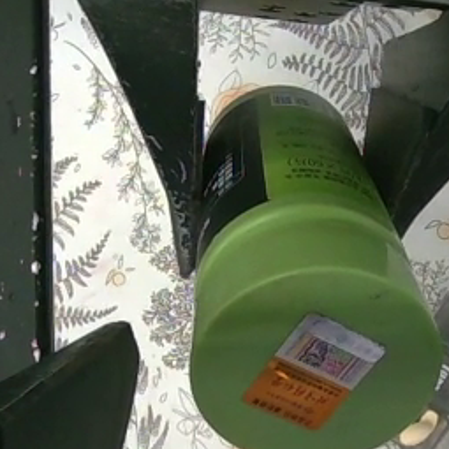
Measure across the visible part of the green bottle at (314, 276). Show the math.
Real span ≈ 4.4 cm
Edge pixels: (197, 270), (414, 282)
Span in the image = √((414 - 197)² + (282 - 270)²) = 217 px
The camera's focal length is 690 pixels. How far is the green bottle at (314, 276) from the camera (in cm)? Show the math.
Distance = focal length × real span / span in the image = 690 × 4.4 / 217 = 14.0 cm
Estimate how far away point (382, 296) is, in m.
0.127
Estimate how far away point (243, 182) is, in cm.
15.9
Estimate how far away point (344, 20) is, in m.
0.391
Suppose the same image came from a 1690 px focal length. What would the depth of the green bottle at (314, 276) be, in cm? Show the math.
Distance = focal length × real span / span in the image = 1690 × 4.4 / 217 = 34.3 cm
